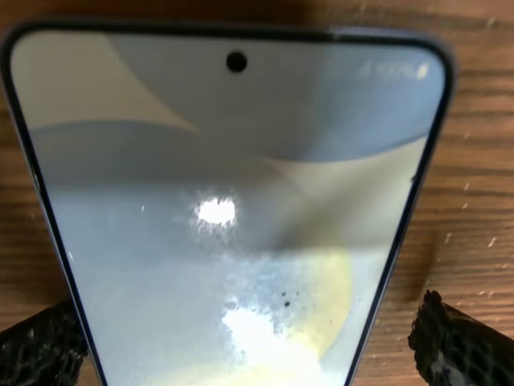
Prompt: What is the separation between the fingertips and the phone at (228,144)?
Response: 5.2 centimetres

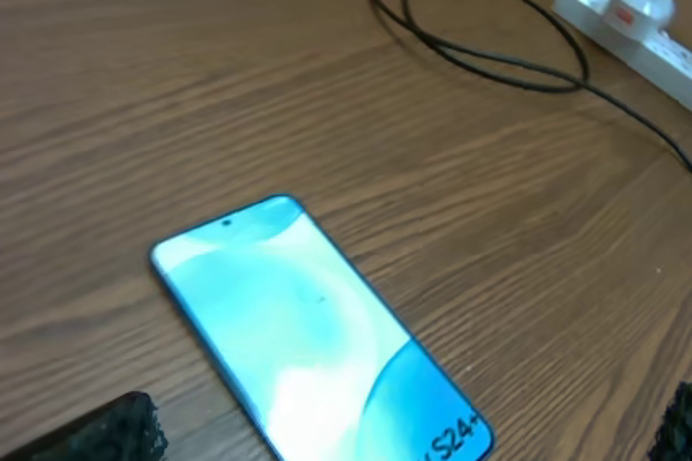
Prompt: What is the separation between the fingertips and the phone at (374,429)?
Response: 12.1 centimetres

